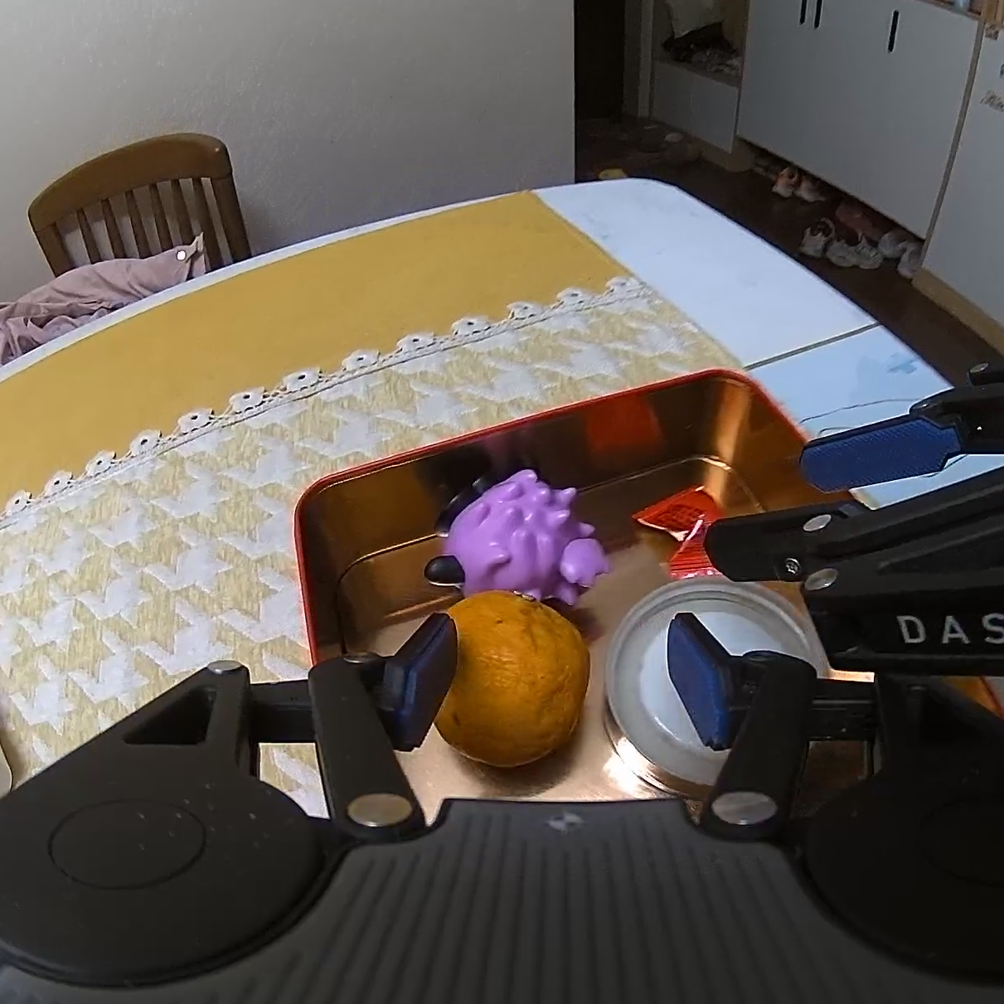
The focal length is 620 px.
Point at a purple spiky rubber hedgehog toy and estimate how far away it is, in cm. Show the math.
Pixel: (523, 535)
Edges: (449, 527), (597, 541)
Apparent size = sqrt((597 - 449)**2 + (541 - 527)**2) = 149 px
True size ~ 5.1 cm
Depth = focal length * true size / apparent size = 620 * 5.1 / 149 = 21.2 cm
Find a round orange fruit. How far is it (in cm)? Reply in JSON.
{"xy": [515, 676], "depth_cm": 16.4}
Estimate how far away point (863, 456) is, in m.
0.165
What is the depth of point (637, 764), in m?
0.183
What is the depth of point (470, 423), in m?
0.308
